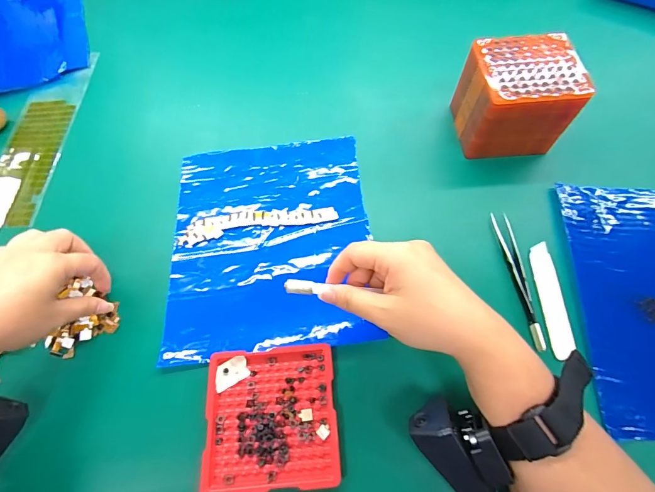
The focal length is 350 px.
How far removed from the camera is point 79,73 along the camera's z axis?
0.479 meters

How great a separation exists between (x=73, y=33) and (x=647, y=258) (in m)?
0.754

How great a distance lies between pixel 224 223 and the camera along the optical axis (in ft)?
1.184

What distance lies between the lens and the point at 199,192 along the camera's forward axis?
379 millimetres

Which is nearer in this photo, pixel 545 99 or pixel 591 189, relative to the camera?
pixel 545 99

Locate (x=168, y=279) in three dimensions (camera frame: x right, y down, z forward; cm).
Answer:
(-15.1, 3.1, 33.8)

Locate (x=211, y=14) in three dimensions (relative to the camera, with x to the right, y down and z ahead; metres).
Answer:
(-0.173, -0.345, 0.529)

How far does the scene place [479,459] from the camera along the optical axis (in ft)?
0.705

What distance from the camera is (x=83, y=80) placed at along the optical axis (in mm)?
478

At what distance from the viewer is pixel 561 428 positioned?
0.203 meters

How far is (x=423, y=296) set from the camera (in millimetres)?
217

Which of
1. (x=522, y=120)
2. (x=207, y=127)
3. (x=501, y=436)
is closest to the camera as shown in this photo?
(x=501, y=436)

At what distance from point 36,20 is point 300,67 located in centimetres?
40.1

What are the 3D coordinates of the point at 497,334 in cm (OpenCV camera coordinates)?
(10.4, 5.4, 21.7)

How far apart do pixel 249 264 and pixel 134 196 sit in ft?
0.496

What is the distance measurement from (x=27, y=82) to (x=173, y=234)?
328 millimetres

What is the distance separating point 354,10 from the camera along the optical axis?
0.508 meters

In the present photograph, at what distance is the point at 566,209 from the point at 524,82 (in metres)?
0.125

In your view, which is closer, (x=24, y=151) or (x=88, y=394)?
(x=88, y=394)

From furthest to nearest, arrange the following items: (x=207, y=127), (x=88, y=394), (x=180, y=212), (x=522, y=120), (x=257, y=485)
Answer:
1. (x=207, y=127)
2. (x=180, y=212)
3. (x=522, y=120)
4. (x=88, y=394)
5. (x=257, y=485)

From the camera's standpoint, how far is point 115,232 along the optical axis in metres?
0.367

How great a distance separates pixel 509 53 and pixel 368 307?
28.1 cm

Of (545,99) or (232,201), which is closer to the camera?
(545,99)
